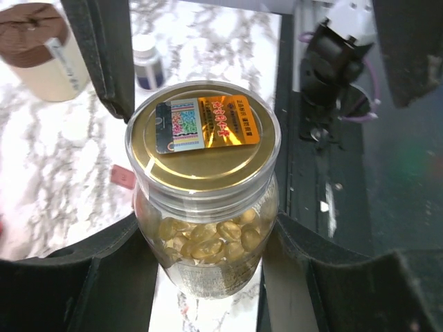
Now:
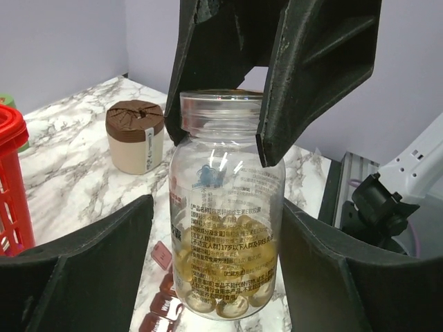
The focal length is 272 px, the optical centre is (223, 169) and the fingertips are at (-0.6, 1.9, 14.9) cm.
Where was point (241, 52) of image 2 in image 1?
out of view
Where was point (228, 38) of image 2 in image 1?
out of view
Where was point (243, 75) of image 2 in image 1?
out of view
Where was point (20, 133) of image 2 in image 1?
out of view
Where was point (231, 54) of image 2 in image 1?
out of view
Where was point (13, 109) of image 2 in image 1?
out of view
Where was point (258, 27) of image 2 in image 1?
out of view
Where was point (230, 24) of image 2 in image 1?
out of view
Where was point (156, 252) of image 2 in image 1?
[114, 176]
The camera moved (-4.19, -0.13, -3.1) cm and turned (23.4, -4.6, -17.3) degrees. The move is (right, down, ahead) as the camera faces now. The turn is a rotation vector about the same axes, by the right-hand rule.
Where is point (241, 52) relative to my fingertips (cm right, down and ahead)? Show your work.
Match in image 1: out of view, so can't triangulate
Estimated depth ≈ 14.4 cm
Right of the camera = (x - centre x) × depth / focal length = (241 - 223) × 14.4 / 272 = 1.0 cm
Down from the camera = (y - centre y) × depth / focal length = (52 - 169) × 14.4 / 272 = -6.2 cm
From the fingertips = (right, down, depth) - fingertips = (1.0, -6.2, 14.4) - (-0.6, 1.9, 14.9) = (1.6, -8.1, -0.5) cm
Is that point where the fingertips would close? no
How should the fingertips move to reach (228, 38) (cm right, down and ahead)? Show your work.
Match in image 1: out of view, so can't triangulate
Estimated depth ≈ 13.1 cm
Right of the camera = (x - centre x) × depth / focal length = (228 - 223) × 13.1 / 272 = 0.2 cm
Down from the camera = (y - centre y) × depth / focal length = (38 - 169) × 13.1 / 272 = -6.3 cm
From the fingertips = (right, down, depth) - fingertips = (0.2, -6.3, 13.1) - (-0.6, 1.9, 14.9) = (0.8, -8.2, -1.8) cm
Is that point where the fingertips would close? no
